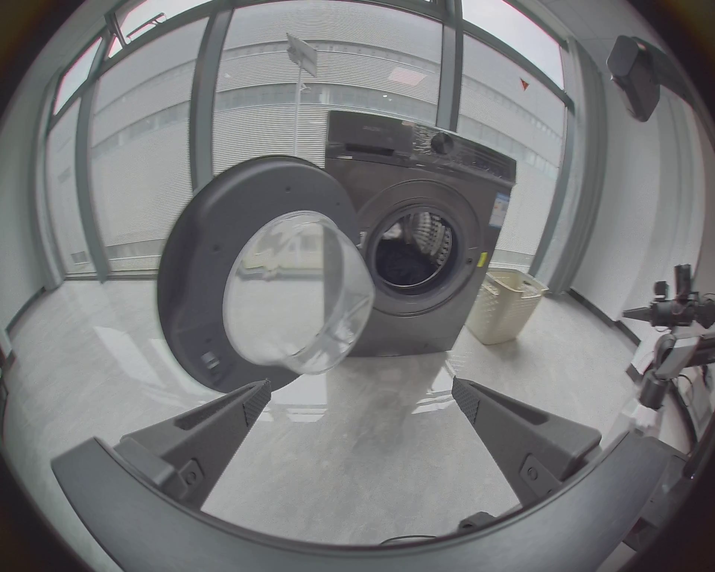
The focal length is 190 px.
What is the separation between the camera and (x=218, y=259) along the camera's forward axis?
0.191 m

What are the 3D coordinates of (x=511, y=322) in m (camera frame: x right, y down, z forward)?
(0.788, 0.188, 0.816)

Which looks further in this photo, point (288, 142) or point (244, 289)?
point (288, 142)

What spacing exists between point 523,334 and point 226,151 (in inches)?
85.24

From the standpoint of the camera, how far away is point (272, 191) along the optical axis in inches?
8.76

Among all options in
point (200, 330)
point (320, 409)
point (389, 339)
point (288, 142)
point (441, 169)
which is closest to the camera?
point (200, 330)

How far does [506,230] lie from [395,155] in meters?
1.571

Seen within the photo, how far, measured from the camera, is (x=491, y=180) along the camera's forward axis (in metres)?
0.450

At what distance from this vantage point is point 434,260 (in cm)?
68.6

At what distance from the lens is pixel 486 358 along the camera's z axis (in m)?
0.802

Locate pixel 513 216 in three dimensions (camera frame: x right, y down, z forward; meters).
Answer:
(1.347, -0.593, 1.324)

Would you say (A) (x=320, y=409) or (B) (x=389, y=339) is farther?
(B) (x=389, y=339)

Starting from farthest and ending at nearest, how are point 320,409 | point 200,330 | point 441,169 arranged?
point 320,409
point 441,169
point 200,330

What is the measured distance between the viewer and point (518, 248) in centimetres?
150.5

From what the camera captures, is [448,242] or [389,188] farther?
[448,242]

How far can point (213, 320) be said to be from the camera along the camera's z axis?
20.7 centimetres

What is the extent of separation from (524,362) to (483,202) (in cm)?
86.8

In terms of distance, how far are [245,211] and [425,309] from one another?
2.085 feet

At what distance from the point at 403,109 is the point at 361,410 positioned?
1563mm

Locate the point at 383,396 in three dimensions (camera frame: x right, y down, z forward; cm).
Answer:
(9.6, 40.1, 63.7)

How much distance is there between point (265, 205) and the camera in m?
0.222

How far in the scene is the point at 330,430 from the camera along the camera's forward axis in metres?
0.513

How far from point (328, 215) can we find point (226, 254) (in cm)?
19.6
